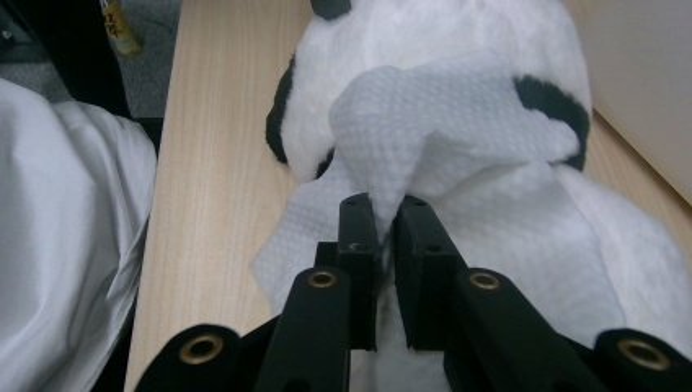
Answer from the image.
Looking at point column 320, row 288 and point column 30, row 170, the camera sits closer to point column 320, row 288.
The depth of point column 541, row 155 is 108 mm.
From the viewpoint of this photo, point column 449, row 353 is 72 mm away.
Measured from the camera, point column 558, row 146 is 115 mm away.
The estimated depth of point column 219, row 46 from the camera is 271 mm.
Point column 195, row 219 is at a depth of 210 mm.
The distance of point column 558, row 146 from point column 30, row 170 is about 348 mm.
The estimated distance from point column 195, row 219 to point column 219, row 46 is 143 mm.
